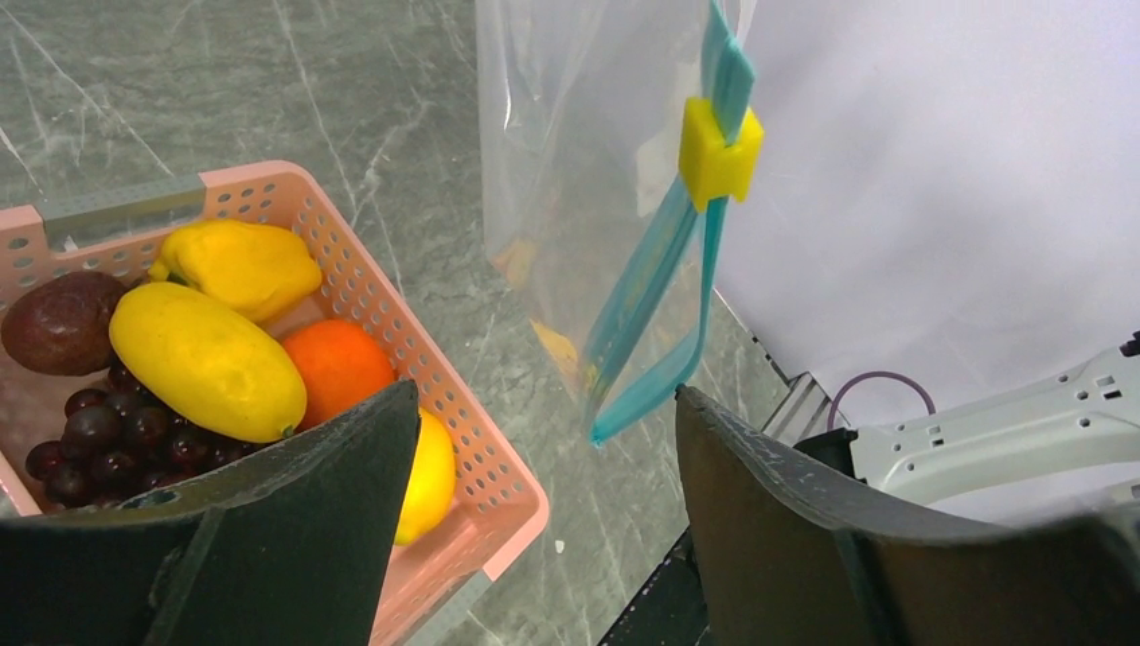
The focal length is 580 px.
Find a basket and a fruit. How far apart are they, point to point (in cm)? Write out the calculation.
Basket: at (266, 195), depth: about 38.3 cm
Fruit: at (53, 329), depth: about 29.5 cm
Gap across the image: about 10.9 cm
Depth gap = 38.3 - 29.5 = 8.8 cm
Straight-line distance = sqrt(gap across the image^2 + depth gap^2) = sqrt(10.9^2 + 8.8^2) = 14.0 cm
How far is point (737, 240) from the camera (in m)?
0.79
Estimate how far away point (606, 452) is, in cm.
53.0
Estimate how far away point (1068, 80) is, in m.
0.53
